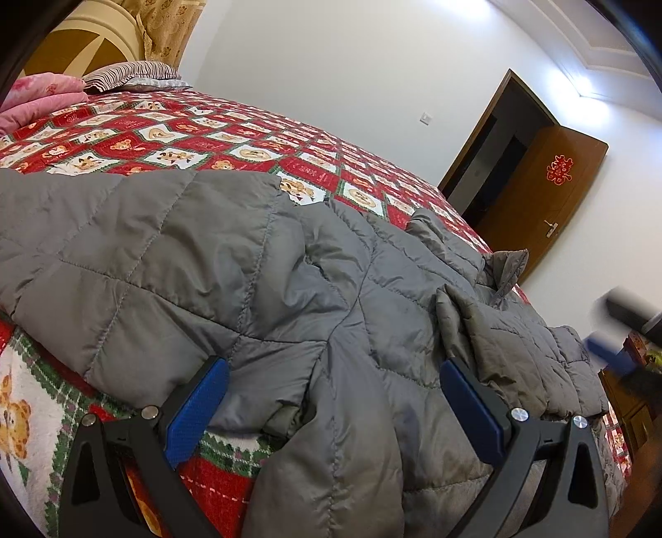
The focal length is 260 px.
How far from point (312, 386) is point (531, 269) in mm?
2239

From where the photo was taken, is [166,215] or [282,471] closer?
[282,471]

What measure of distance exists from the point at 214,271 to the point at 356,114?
2019 mm

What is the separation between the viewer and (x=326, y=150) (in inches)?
23.55

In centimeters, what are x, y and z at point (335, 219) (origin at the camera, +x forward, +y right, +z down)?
(20.5, 0.2, -5.3)

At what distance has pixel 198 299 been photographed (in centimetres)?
10.1

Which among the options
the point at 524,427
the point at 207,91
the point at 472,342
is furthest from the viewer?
the point at 207,91

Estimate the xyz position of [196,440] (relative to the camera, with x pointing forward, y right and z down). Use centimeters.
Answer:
(6.6, -4.8, 5.4)

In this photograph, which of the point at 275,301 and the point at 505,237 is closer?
the point at 275,301

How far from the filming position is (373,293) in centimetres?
16.0

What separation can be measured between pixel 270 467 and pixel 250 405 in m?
0.028

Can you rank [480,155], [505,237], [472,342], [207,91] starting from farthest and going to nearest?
[480,155] → [505,237] → [207,91] → [472,342]

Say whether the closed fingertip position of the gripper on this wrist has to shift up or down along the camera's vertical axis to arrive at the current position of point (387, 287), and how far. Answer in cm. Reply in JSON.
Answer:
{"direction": "up", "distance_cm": 3.2}

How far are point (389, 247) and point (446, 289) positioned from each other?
0.060 meters

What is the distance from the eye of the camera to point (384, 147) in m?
1.798

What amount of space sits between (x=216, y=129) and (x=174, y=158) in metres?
0.219

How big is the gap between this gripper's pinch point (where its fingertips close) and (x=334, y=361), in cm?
1.6

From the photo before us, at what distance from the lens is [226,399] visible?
0.297 feet

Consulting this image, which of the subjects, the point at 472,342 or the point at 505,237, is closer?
the point at 472,342

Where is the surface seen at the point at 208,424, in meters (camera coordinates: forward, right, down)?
(0.081, -0.050, 0.056)

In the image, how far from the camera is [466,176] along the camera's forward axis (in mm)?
3110

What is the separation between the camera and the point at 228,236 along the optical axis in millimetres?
116

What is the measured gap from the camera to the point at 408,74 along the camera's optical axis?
139.2 centimetres

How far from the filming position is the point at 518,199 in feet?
6.071

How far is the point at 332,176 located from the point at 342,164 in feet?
0.566

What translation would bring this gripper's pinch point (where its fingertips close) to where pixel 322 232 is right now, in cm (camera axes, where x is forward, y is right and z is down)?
(5.4, -0.8, -7.3)

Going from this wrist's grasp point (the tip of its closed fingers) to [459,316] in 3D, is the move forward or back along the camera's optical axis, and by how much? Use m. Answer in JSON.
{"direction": "forward", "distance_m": 0.040}
